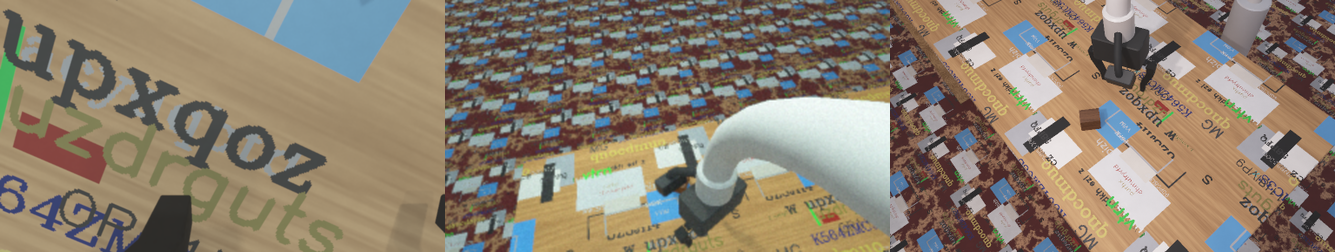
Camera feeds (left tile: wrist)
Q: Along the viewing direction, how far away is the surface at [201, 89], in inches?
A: 4.8
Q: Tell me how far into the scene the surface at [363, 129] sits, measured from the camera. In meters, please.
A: 0.123
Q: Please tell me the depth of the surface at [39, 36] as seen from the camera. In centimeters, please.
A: 11.9
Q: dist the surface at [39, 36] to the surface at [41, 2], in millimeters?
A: 11
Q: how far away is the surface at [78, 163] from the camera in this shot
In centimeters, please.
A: 13.5
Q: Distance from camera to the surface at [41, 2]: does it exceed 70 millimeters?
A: yes
